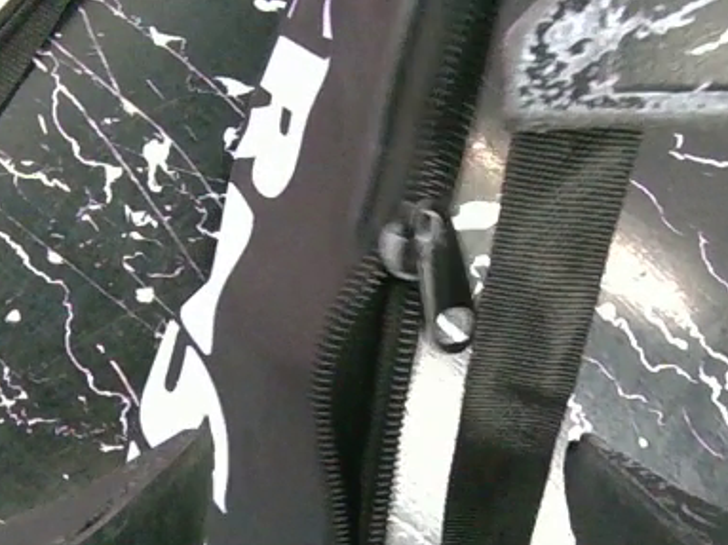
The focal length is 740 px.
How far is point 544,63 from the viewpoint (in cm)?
9.5

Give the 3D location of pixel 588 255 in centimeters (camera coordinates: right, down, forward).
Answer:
(3.3, -0.2, 10.7)

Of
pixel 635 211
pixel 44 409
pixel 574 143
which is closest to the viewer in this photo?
pixel 574 143

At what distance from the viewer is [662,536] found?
0.090 m

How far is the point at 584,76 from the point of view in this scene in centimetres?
9.4

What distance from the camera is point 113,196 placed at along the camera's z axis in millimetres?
297

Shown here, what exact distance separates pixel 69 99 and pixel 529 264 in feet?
0.801

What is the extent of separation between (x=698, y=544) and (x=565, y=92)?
5.8cm

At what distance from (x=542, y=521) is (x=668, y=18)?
257 mm

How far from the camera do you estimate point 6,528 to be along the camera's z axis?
92 mm

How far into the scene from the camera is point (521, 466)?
0.389 ft

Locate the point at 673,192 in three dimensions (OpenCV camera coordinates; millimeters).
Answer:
(140, -36, 334)

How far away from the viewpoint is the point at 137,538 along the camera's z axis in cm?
10.6

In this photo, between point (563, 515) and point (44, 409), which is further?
point (563, 515)

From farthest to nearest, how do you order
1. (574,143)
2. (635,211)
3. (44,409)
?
(635,211) → (44,409) → (574,143)

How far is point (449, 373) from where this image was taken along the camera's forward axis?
0.307m

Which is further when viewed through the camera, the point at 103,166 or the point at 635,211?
the point at 635,211

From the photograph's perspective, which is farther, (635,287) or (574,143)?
(635,287)

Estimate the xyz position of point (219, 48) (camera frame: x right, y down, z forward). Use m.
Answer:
(-0.058, -0.089, 0.311)

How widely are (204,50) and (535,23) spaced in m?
0.239

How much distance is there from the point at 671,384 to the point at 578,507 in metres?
0.211

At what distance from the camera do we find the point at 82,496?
10.4 centimetres
